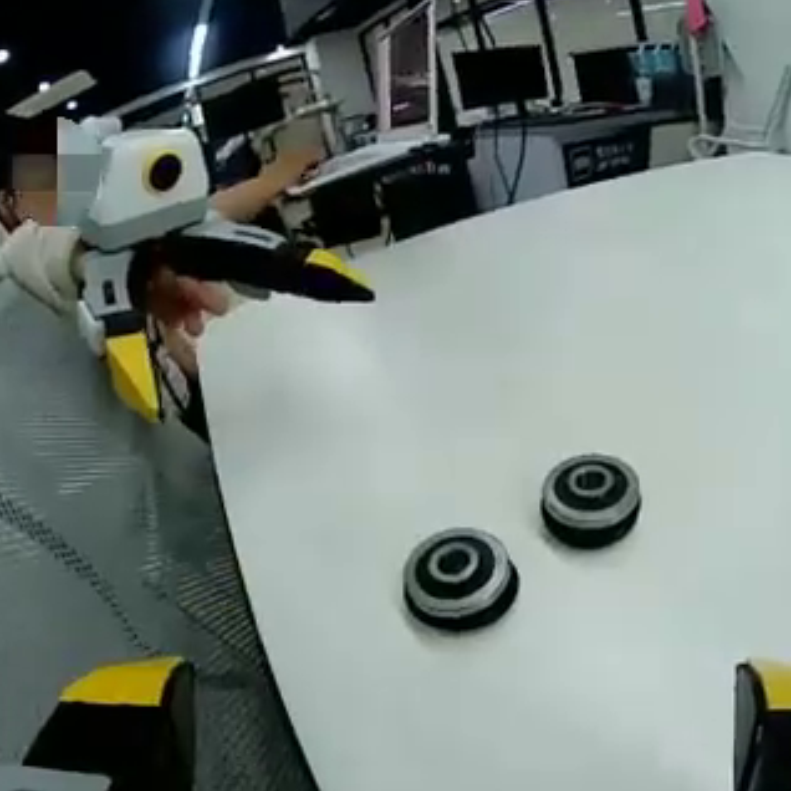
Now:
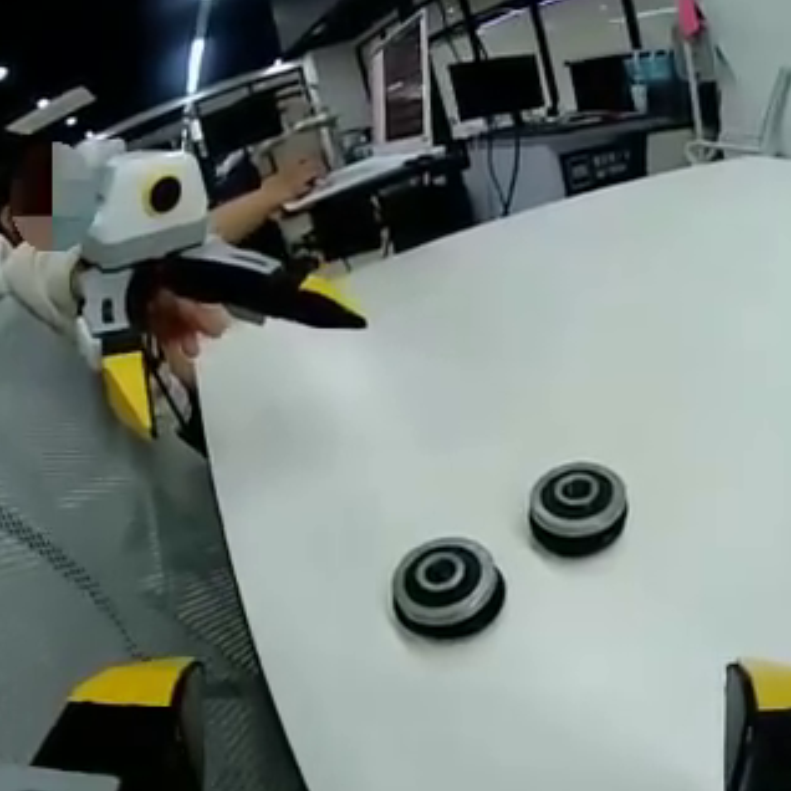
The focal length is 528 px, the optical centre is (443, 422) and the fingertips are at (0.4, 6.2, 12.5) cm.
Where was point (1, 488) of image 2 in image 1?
out of view
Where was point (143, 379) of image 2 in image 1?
[147, 361]
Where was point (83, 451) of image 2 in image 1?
[82, 436]
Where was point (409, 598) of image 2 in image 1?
[420, 589]
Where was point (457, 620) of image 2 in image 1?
[469, 612]
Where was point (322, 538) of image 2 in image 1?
[328, 525]
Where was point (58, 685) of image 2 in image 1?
[57, 677]
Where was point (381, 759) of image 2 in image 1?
[392, 753]
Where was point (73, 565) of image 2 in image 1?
[74, 554]
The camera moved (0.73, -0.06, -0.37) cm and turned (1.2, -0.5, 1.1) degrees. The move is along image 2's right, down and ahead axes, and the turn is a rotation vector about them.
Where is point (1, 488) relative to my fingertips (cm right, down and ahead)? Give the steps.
Same point in image 1: out of view, so can't triangulate
Depth by eye ~ 18.0 cm
Right of the camera ~ -20.6 cm
Down from the camera ~ 3.1 cm
Offset = (right, down, depth) - fingertips = (-20.6, 3.1, 18.0) - (0.4, 6.2, 12.5) = (-21.0, -3.1, 5.5) cm
Would closing now pinch that exact spot? no
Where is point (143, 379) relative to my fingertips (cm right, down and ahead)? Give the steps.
Same point in image 1: (147, 361)
Lens distortion: too large to triangulate
Depth by eye ~ 23.9 cm
Right of the camera ~ -15.4 cm
Down from the camera ~ -2.2 cm
Offset = (right, down, depth) - fingertips = (-15.4, -2.2, 23.9) - (0.4, 6.2, 12.5) = (-15.8, -8.4, 11.4) cm
Would closing now pinch that exact spot? no
